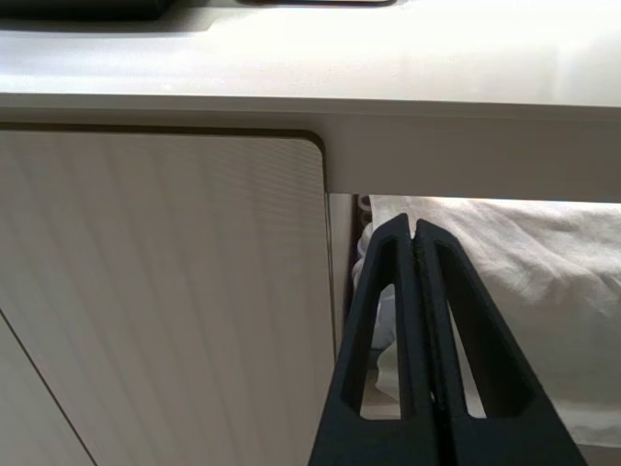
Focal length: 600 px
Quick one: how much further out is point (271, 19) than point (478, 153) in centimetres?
12.8
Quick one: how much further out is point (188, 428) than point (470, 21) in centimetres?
25.1
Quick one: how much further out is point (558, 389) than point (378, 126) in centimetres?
29.1
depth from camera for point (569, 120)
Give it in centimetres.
49.9
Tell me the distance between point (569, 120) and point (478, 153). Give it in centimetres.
8.1
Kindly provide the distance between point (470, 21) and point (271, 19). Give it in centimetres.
21.4
